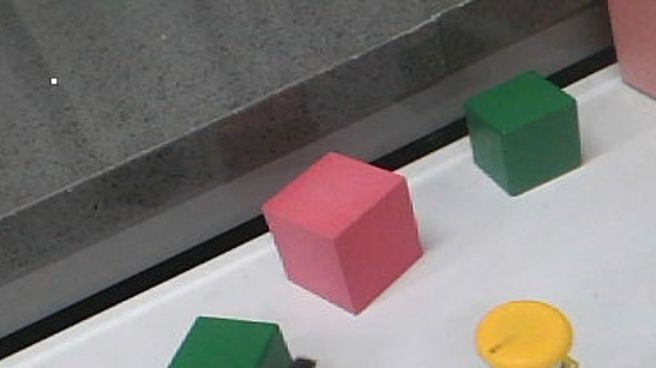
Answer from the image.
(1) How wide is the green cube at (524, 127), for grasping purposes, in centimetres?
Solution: around 6.8 centimetres
